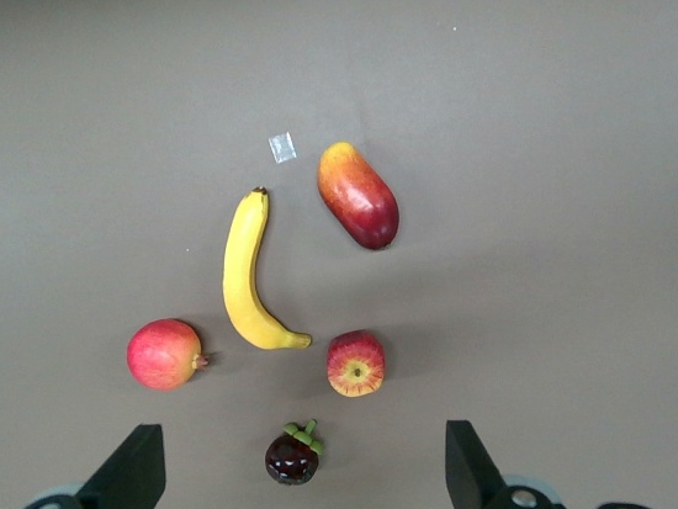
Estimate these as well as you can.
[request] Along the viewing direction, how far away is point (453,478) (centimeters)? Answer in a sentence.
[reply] In this image, the depth of point (453,478) is roughly 14.1 cm.
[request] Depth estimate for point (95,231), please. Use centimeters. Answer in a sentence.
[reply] The distance between the lens and point (95,231) is 55.7 cm.
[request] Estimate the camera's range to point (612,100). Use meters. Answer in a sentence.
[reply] Looking through the camera, point (612,100) is about 0.522 m away.
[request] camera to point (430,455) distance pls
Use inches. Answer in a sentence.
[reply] Measured from the camera, point (430,455) is 22.9 in away.
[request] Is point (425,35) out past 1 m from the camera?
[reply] No
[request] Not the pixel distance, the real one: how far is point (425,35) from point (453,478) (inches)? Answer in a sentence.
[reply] Measured point to point, point (425,35) and point (453,478) are 19.3 in apart.
